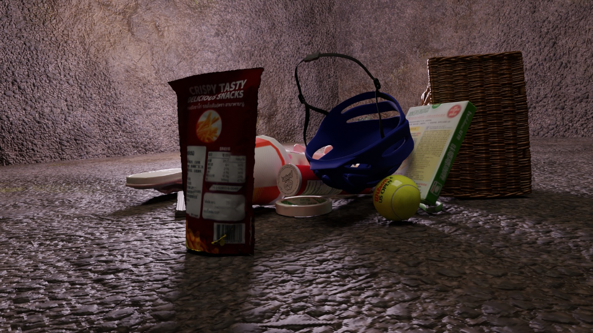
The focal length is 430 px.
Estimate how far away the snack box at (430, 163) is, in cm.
68.5
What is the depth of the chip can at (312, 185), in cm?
74.0
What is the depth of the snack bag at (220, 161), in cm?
49.5
